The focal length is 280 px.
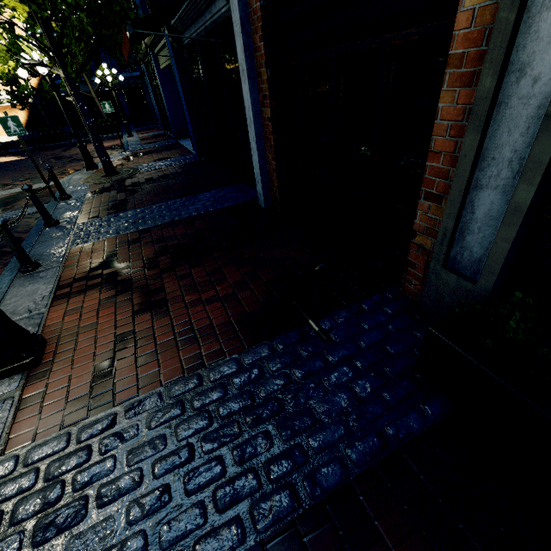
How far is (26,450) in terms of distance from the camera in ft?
6.73

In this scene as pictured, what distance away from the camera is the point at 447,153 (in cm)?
203

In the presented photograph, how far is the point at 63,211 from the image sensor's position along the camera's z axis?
259 inches

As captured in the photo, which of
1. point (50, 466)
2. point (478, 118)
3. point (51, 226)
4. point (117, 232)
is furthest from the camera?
point (51, 226)

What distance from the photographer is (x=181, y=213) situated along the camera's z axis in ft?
18.7

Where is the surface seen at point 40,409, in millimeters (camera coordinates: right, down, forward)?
(-2020, 1148, 2363)

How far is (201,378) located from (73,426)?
1.02 metres

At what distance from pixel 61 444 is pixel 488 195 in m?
3.57

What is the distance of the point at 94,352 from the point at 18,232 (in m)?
5.44

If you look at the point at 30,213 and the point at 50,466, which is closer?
the point at 50,466

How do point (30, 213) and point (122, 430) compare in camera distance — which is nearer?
point (122, 430)

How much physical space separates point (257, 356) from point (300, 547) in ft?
4.27

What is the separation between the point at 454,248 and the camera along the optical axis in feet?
7.39

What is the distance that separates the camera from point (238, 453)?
6.20 ft

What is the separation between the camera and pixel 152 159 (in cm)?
1072

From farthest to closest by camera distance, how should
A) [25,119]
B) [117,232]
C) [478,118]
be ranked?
[25,119]
[117,232]
[478,118]

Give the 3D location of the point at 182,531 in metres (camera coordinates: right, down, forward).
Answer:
(-0.54, 1.47, 1.58)

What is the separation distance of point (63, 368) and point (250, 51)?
4.81m

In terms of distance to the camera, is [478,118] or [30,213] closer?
[478,118]

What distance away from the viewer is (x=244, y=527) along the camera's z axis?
1572mm

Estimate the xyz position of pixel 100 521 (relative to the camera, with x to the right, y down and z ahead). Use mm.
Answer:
(-1058, 1484, 1663)

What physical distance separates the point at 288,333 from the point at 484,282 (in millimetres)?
1657

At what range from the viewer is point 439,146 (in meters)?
2.07
